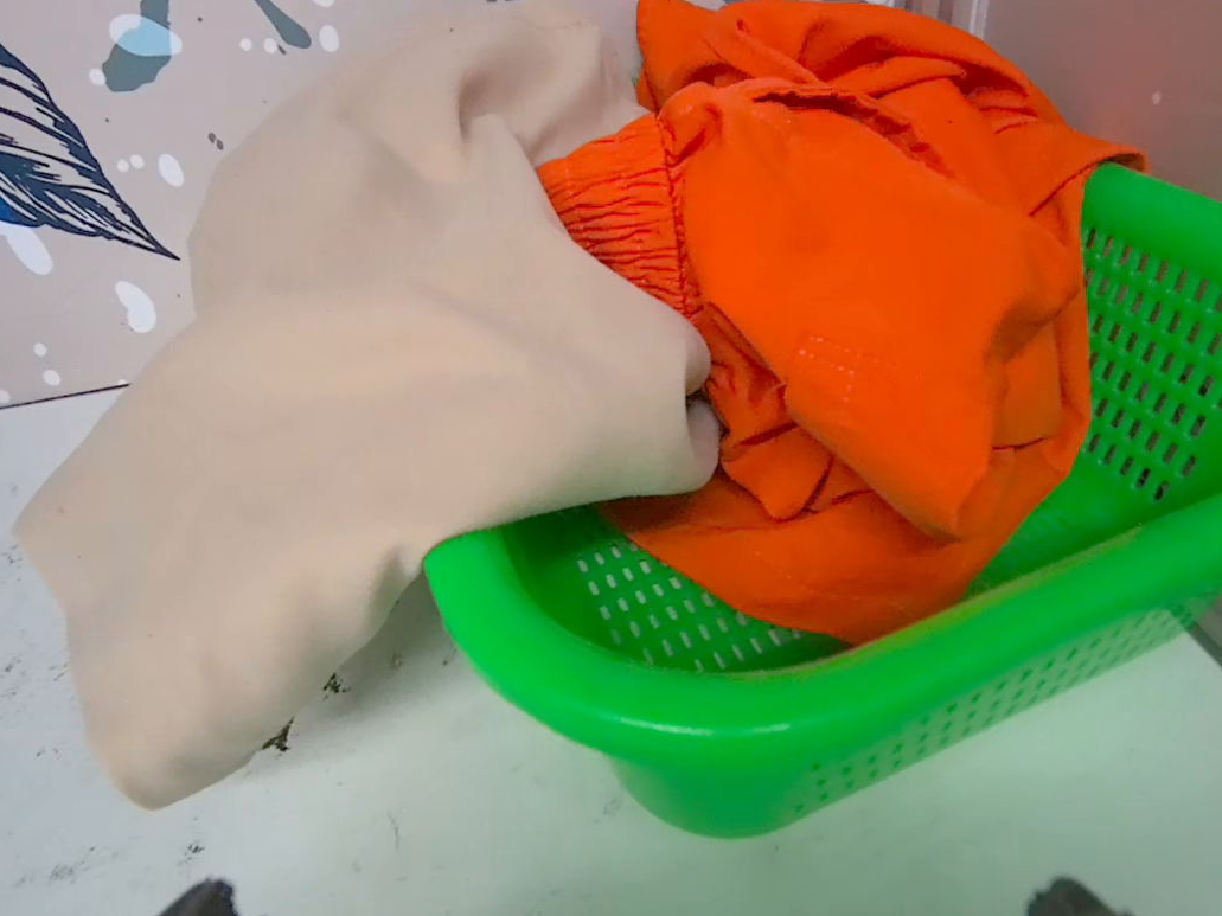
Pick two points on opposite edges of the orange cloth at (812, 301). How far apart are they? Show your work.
True size: about 21.6 cm
Opposite edges: (748, 612), (874, 5)
Apparent size = sqrt((874 - 748)^2 + (612 - 5)^2) = 620 px
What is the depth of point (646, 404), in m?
0.204
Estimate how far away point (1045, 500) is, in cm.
29.2
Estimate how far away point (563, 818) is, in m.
0.222
